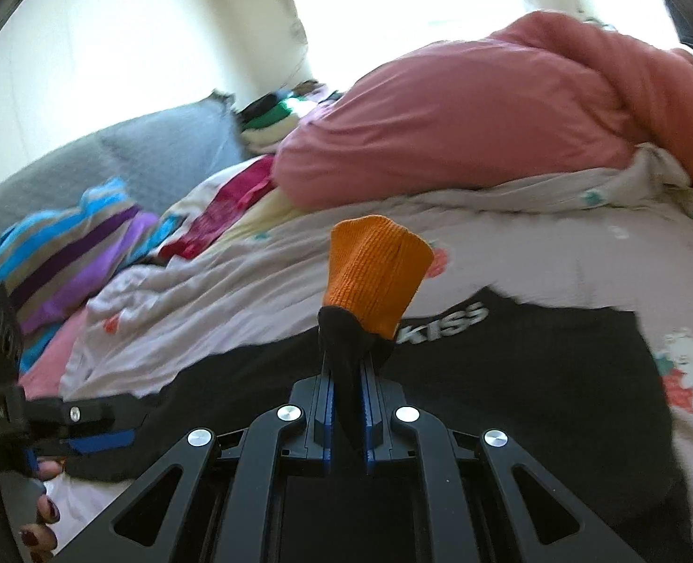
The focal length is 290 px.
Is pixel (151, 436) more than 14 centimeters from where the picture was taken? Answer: Yes
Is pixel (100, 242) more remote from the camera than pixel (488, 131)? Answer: Yes
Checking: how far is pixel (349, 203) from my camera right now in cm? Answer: 51.0 centimeters
